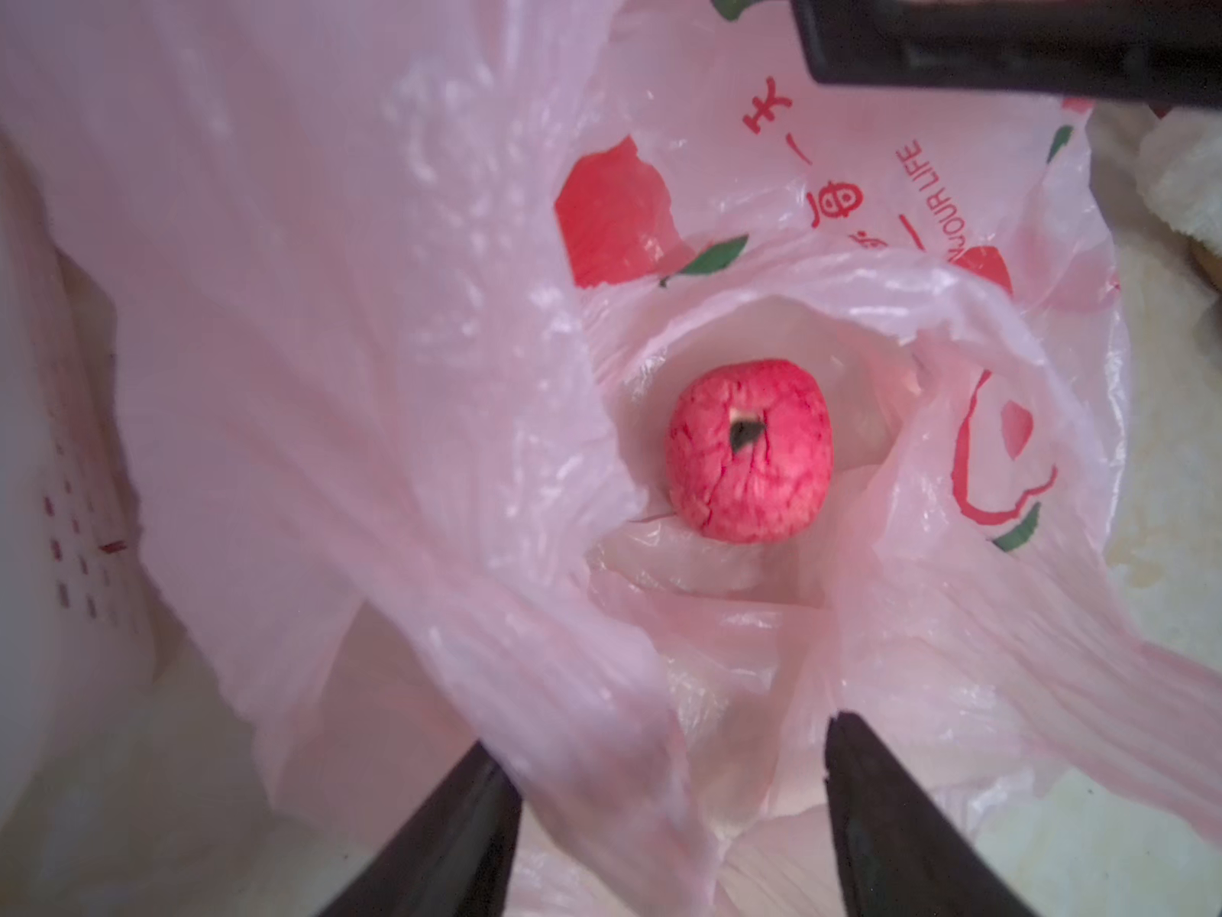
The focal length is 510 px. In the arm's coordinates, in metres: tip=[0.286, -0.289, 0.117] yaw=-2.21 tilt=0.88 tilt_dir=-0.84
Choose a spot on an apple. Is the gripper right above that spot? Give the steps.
Apple: at (751, 449)
Going straight down, the gripper lands at: (603, 710)
Offset right in the picture ≈ 0.038 m
Offset up in the picture ≈ 0.075 m
Picture right, in the arm's axes = (cos(yaw), sin(yaw)) = (cos(-2.21), sin(-2.21)) = (-0.597, -0.803)
Picture up, in the arm's axes = (-sin(yaw), cos(yaw)) = (0.803, -0.597)
Move = offset right * picture right + offset up * picture up = 0.038 * (-0.597, -0.803) + 0.075 * (0.803, -0.597) = (0.038, -0.075) m
New position = tip + move = (0.286, -0.289) + (0.038, -0.075) = (0.324, -0.364) m
Distance to move = sqrt(0.038^2 + (-0.075)^2) = 0.084 m
Lined up (within 0.02 m)? 0.084 >= 0.02, so no
